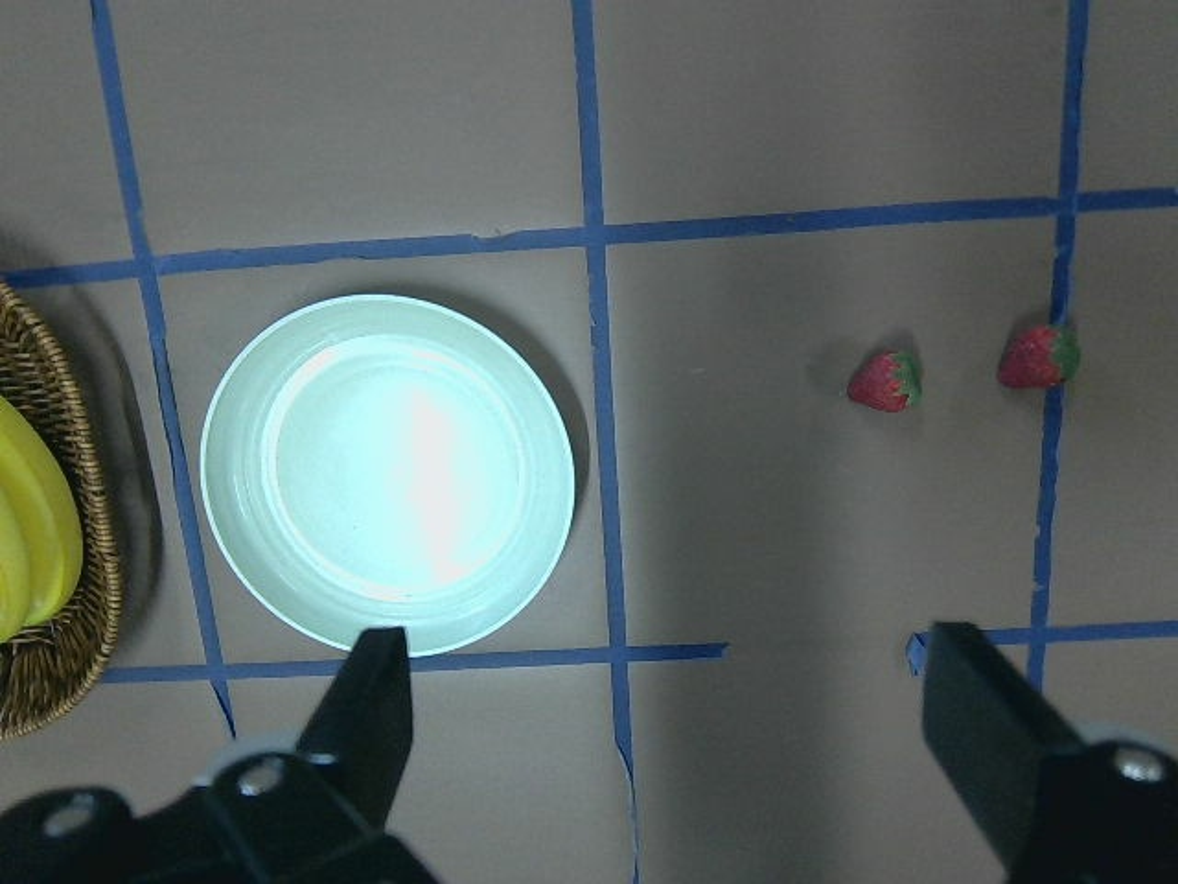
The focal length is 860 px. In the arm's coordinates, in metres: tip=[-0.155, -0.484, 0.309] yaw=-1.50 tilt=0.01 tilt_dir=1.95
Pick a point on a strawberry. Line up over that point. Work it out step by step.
Strawberry: at (886, 385)
Going straight down, the gripper lands at: (644, 391)
Offset right in the picture ≈ 0.120 m
Offset up in the picture ≈ 0.006 m
Picture right, in the arm's axes = (cos(yaw), sin(yaw)) = (cos(-1.50), sin(-1.50)) = (0.071, -0.997)
Picture up, in the arm's axes = (-sin(yaw), cos(yaw)) = (0.997, 0.071)
Move = offset right × picture right + offset up × picture up = 0.120 × (0.071, -0.997) + 0.006 × (0.997, 0.071) = (0.015, -0.119) m
Goal = tip + move = (-0.155, -0.484) + (0.015, -0.119) = (-0.140, -0.603) m
Distance to move = √(0.015² + (-0.119)²) = 0.120 m
Lined up to begin with (within 0.02 m)? 0.120 ≥ 0.02, so no
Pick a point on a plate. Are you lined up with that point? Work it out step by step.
Plate: at (387, 459)
Going straight down, the gripper lands at: (644, 391)
Offset right in the picture ≈ -0.139 m
Offset up in the picture ≈ -0.035 m
Picture right, in the arm's axes = (cos(yaw), sin(yaw)) = (cos(-1.50), sin(-1.50)) = (0.071, -0.997)
Picture up, in the arm's axes = (-sin(yaw), cos(yaw)) = (0.997, 0.071)
Move = offset right × picture right + offset up × picture up = -0.139 × (0.071, -0.997) + (-0.035) × (0.997, 0.071) = (-0.045, 0.136) m
Goal = tip + move = (-0.155, -0.484) + (-0.045, 0.136) = (-0.200, -0.348) m
Distance to move = √((-0.045)² + 0.136²) = 0.143 m
Lined up (within 0.02 m)? 0.143 ≥ 0.02, so no
